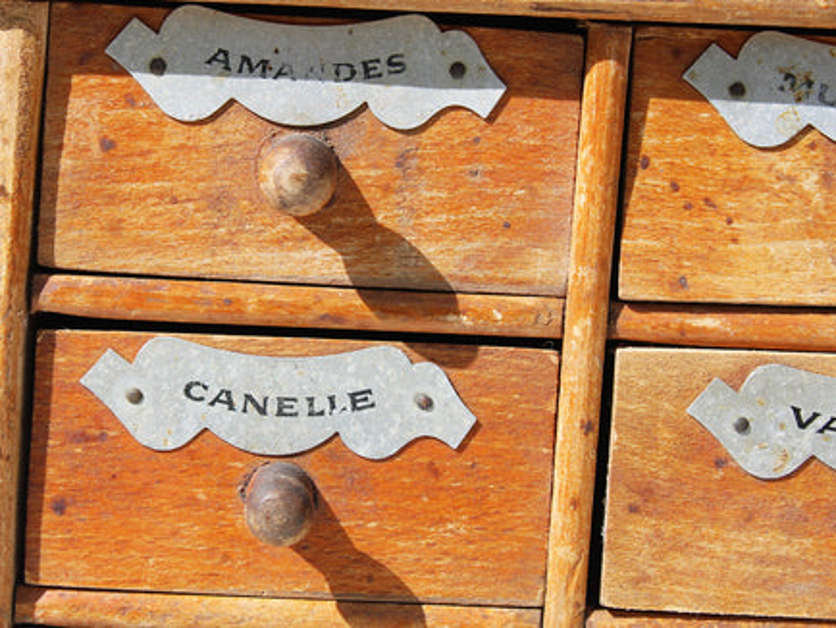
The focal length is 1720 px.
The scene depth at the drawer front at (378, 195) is 0.326 meters.
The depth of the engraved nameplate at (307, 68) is 0.325 meters.
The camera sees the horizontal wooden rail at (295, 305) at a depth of 0.327 meters.
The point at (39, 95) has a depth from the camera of 0.323 meters.
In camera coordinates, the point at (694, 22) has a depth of 0.321 meters.
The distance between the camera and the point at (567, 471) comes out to 0.329 meters.
